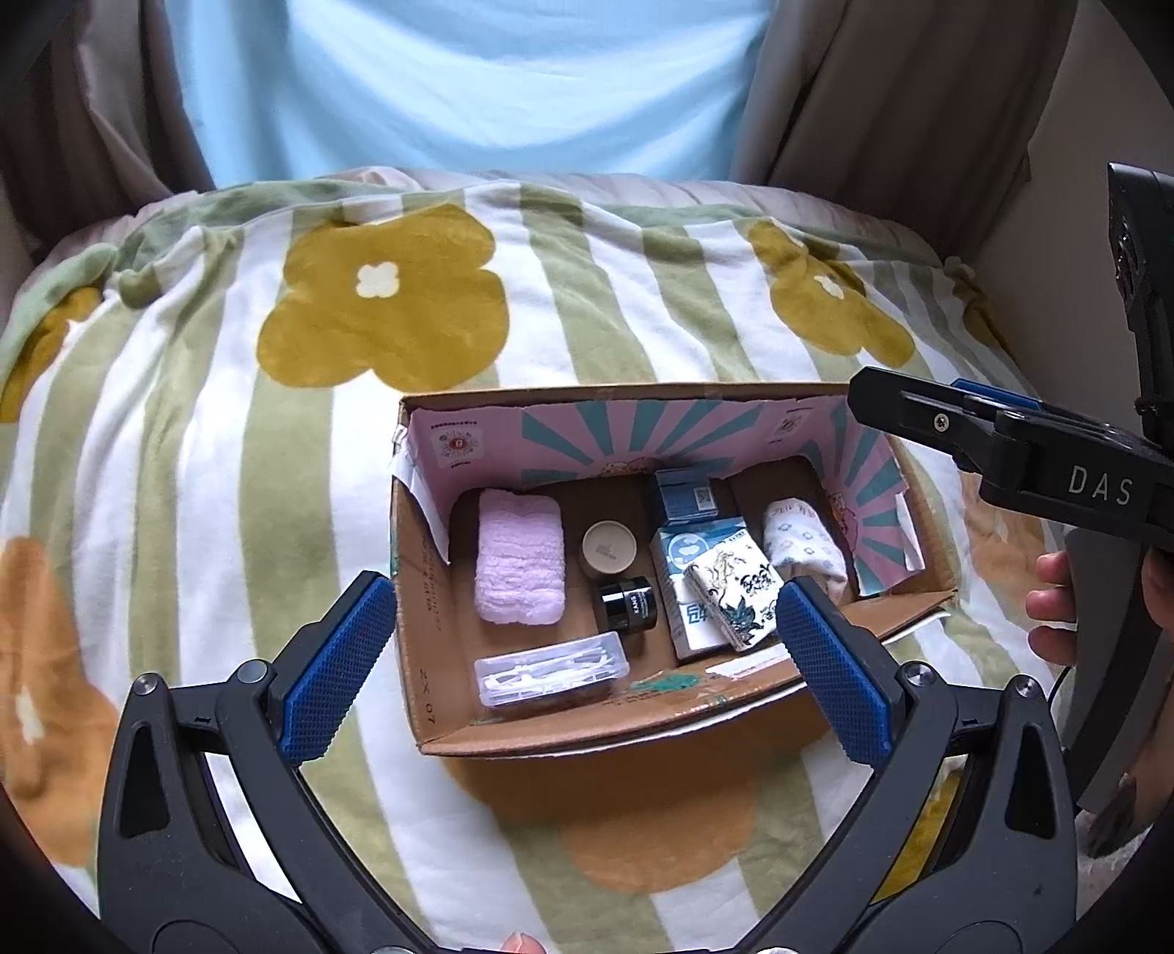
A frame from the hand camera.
How far is the green-striped blanket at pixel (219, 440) from the white-and-black printed pack at pixel (734, 591)? Tell me briefly.
~37.3 cm
How wide does the hand have to open to take the pink towel? Tell me briefly.
About 5.1 cm across.
What's the minimum gripper opening that fits around the beige-lidded jar at pixel (610, 547)? Tell me briefly.
The beige-lidded jar at pixel (610, 547): about 3.6 cm.
Could you estimate how far the open cardboard box at pixel (425, 660) is from the camera? Answer in a sentence.
The camera is 18.0 cm from the open cardboard box at pixel (425, 660).
Give me the range from the camera to the black jar at pixel (627, 602). Answer in a sentence.
It's roughly 25.3 cm from the lens.
